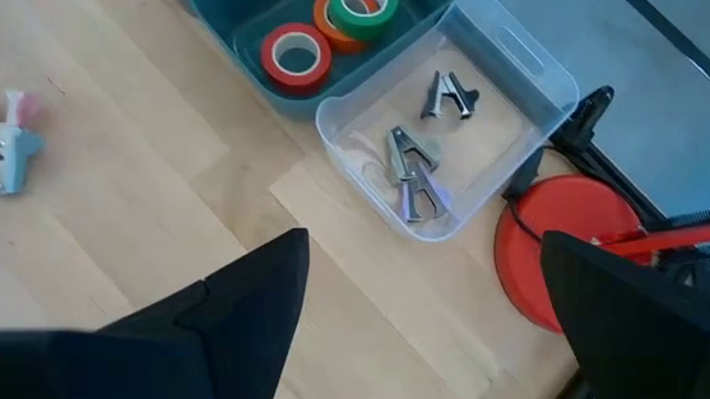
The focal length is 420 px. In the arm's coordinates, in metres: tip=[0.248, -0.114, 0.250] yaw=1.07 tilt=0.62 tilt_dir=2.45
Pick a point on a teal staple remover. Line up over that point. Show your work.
Teal staple remover: pixel (14, 144)
Spot straight below the gripper: (360, 272)
Offset right in the image ≈ -0.278 m
Offset up in the image ≈ 0.094 m
Image right, in the arm's axes = (cos(yaw), sin(yaw)) = (cos(1.07), sin(1.07)) = (0.480, 0.877)
Image up, in the arm's axes = (-sin(yaw), cos(yaw)) = (-0.877, 0.480)
Move = offset right × image right + offset up × image up = -0.278 × (0.480, 0.877) + 0.094 × (-0.877, 0.480) = (-0.216, -0.199) m
Target = tip + move = (0.248, -0.114) + (-0.216, -0.199) = (0.032, -0.313) m
Distance to move = √((-0.216)² + (-0.199)²) = 0.294 m
Lined up before moving (within 0.02 m)? 0.294 ≥ 0.02, so no
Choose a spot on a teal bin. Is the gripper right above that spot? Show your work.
Teal bin: pixel (244, 5)
Spot straight below the gripper: (360, 272)
Offset right in the image ≈ -0.116 m
Offset up in the image ≈ 0.237 m
Image right, in the arm's axes = (cos(yaw), sin(yaw)) = (cos(1.07), sin(1.07)) = (0.480, 0.877)
Image up, in the arm's axes = (-sin(yaw), cos(yaw)) = (-0.877, 0.480)
Move = offset right × image right + offset up × image up = -0.116 × (0.480, 0.877) + 0.237 × (-0.877, 0.480) = (-0.264, 0.012) m
Target = tip + move = (0.248, -0.114) + (-0.264, 0.012) = (-0.016, -0.102) m
Distance to move = √((-0.264)² + 0.012²) = 0.264 m
Lined up (within 0.02 m)? 0.264 ≥ 0.02, so no
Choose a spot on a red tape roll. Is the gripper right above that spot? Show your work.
Red tape roll: pixel (295, 36)
Spot straight below the gripper: (360, 272)
Offset right in the image ≈ -0.068 m
Offset up in the image ≈ 0.211 m
Image right, in the arm's axes = (cos(yaw), sin(yaw)) = (cos(1.07), sin(1.07)) = (0.480, 0.877)
Image up, in the arm's axes = (-sin(yaw), cos(yaw)) = (-0.877, 0.480)
Move = offset right × image right + offset up × image up = -0.068 × (0.480, 0.877) + 0.211 × (-0.877, 0.480) = (-0.218, 0.042) m
Target = tip + move = (0.248, -0.114) + (-0.218, 0.042) = (0.030, -0.072) m
Distance to move = √((-0.218)² + 0.042²) = 0.222 m
Lined up (within 0.02 m)? 0.222 ≥ 0.02, so no
